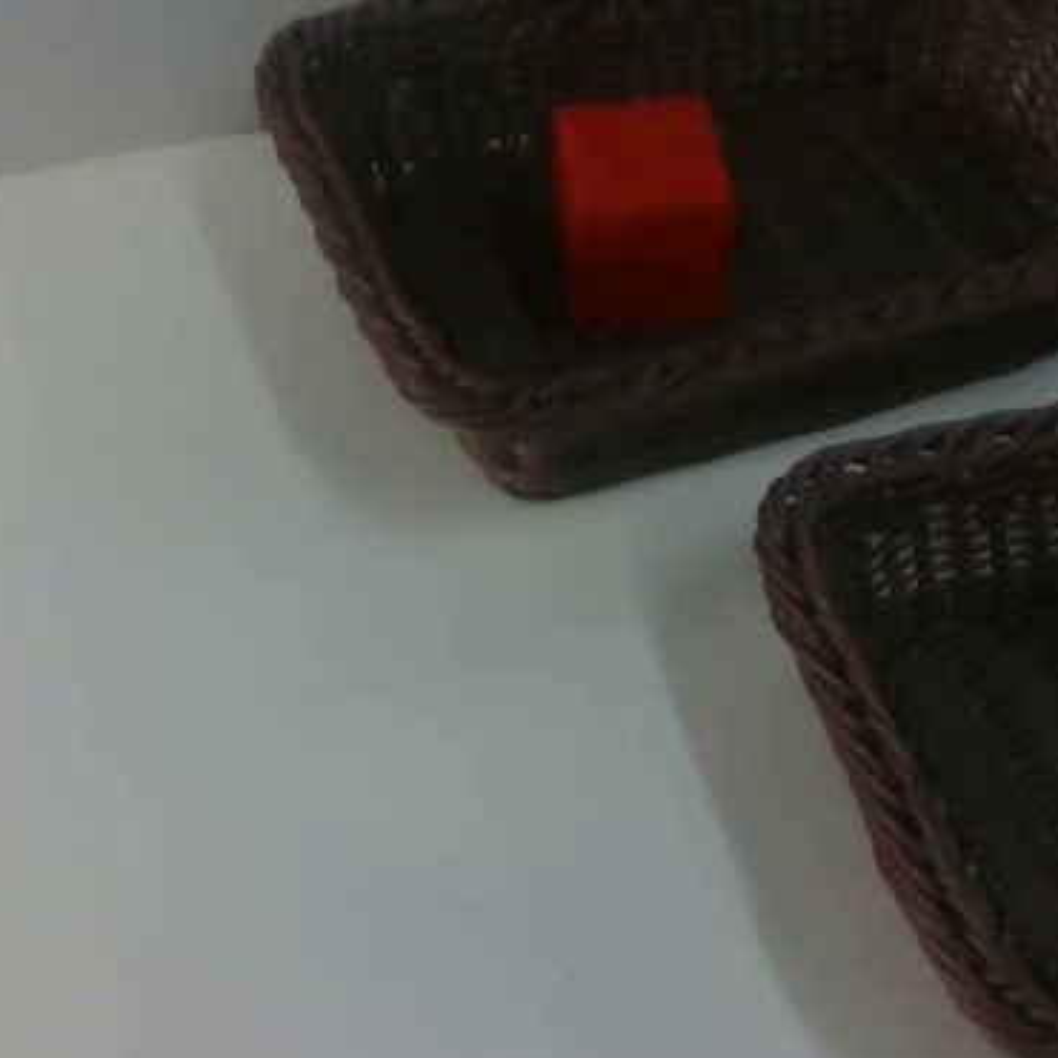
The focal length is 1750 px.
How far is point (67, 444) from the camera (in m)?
0.561
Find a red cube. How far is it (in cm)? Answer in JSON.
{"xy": [639, 167], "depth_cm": 53.8}
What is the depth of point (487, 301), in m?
0.579
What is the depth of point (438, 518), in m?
0.550
